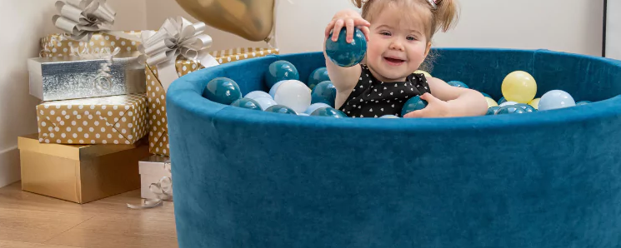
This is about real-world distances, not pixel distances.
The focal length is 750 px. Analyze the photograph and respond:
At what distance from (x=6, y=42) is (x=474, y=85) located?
154 cm

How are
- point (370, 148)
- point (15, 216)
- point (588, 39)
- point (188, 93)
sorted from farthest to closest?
point (588, 39)
point (15, 216)
point (188, 93)
point (370, 148)

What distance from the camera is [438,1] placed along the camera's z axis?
78.5 inches

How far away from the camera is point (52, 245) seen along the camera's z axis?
1937 millimetres

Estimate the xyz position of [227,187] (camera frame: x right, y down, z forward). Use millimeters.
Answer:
(-163, 125, 1484)

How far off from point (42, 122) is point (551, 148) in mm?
1567

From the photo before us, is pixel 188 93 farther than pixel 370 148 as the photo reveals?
Yes

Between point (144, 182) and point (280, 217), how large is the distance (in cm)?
99

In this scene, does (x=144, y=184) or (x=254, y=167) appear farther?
(x=144, y=184)

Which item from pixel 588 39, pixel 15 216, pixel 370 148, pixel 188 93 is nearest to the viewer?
pixel 370 148

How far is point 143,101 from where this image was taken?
2.39m

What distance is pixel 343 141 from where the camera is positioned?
1329mm

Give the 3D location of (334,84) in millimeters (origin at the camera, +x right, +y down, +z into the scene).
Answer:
(65, -105, 2009)

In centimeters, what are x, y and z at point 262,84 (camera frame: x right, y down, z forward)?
(-15, -13, 244)

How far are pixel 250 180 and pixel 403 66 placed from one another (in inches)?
26.6

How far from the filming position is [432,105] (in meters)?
1.84

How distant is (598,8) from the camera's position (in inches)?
109

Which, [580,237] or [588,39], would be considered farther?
[588,39]

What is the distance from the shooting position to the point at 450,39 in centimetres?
296

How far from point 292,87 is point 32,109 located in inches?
40.3

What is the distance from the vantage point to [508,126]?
51.2 inches

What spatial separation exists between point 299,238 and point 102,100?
118 cm

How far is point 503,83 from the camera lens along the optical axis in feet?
7.56
